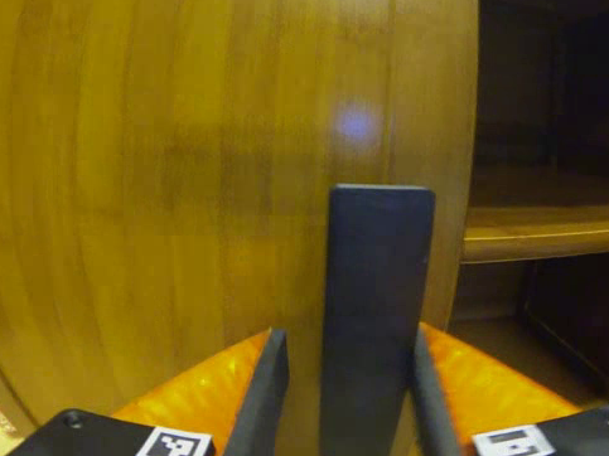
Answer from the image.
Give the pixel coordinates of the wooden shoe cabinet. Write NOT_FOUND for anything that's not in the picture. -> (184, 107)
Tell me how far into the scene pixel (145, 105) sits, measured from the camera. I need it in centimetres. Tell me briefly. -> Close to 13.0cm.
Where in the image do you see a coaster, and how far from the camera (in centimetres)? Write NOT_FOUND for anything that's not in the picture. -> NOT_FOUND
